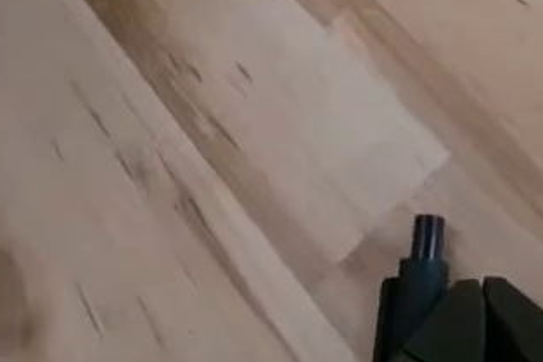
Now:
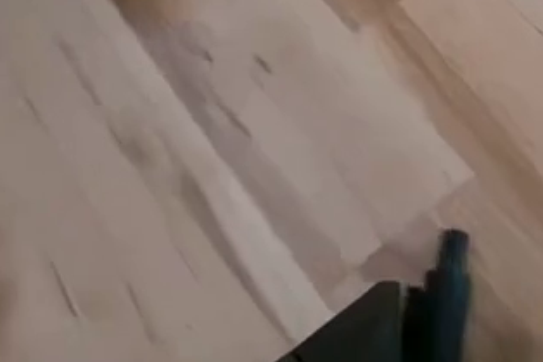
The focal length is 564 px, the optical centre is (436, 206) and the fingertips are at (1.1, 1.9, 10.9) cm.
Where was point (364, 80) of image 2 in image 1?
[337, 74]
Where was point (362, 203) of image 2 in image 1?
[342, 198]
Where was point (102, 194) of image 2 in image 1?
[114, 216]
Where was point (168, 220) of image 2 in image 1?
[170, 234]
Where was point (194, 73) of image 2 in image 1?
[184, 90]
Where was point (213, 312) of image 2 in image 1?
[213, 318]
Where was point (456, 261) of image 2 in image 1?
[429, 248]
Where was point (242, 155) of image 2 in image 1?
[231, 163]
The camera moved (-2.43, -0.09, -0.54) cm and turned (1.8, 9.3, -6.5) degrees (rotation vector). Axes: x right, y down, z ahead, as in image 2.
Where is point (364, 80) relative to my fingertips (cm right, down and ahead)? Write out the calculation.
Same point in image 1: (337, 74)
Lens distortion: small
Corrected for the turn = (337, 74) rotated by (-1.8, -9.3, 6.5) degrees = (256, 72)
Parallax in x = 256 - 364 = -108 px
Pixels from centre = 256 - 436 = -180 px
Depth = (focal length * move right - pixels from centre * move ahead) / parallax = (564 * (-2.43) - (-180) * (-0.54)) / (-108) = (-1370.52 - 97.2) / (-108) = -1467.72 / (-108) = 13.6 cm
Right of the camera = (x - centre x) * depth / focal length = (364 - 436) * 13.6 / 564 = -1.7 cm
Down from the camera = (y - centre y) * depth / focal length = (80 - 206) * 13.6 / 564 = -3.0 cm
Offset = (right, down, depth) - fingertips = (-1.7, -3.0, 13.6) - (1.1, 1.9, 10.9) = (-2.8, -4.9, 2.7) cm
Would the fingertips close on that exact spot? no
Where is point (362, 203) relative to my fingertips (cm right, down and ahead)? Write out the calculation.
Same point in image 1: (342, 198)
Lens distortion: small
Corrected for the turn = (342, 198) rotated by (-1.8, -9.3, 6.5) degrees = (245, 199)
Parallax in x = 245 - 362 = -117 px
Pixels from centre = 245 - 436 = -191 px
Depth = (focal length * move right - pixels from centre * move ahead) / parallax = (564 * (-2.43) - (-191) * (-0.54)) / (-117) = (-1370.52 - 103.14) / (-117) = -1473.66 / (-117) = 12.6 cm
Right of the camera = (x - centre x) * depth / focal length = (362 - 436) * 12.6 / 564 = -1.7 cm
Down from the camera = (y - centre y) * depth / focal length = (203 - 206) * 12.6 / 564 = -0.1 cm
Offset = (right, down, depth) - fingertips = (-1.7, -0.1, 12.6) - (1.1, 1.9, 10.9) = (-2.8, -2.0, 1.7) cm
Would the fingertips close on that exact spot? no
